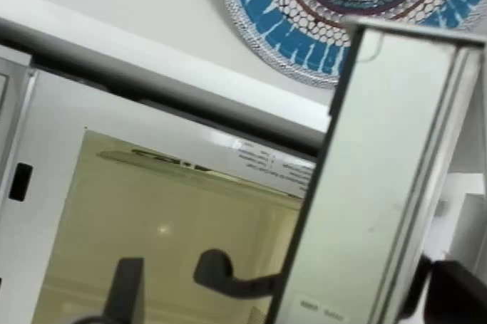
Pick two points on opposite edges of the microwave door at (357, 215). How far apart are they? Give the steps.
Actual span: about 3.5 cm
Edges: (305, 201), (426, 234)
Apparent span = sqrt((426 - 305)^2 + (234 - 201)^2) = 125 px
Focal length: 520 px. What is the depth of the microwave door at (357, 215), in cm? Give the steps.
Depth = focal length * actual span / apparent span = 520 * 3.5 / 125 = 14.6 cm
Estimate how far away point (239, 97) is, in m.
0.356
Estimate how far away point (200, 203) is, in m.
0.752
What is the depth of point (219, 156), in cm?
40.8
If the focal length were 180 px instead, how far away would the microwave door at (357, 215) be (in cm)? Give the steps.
Depth = focal length * actual span / apparent span = 180 * 3.5 / 125 = 5.0 cm
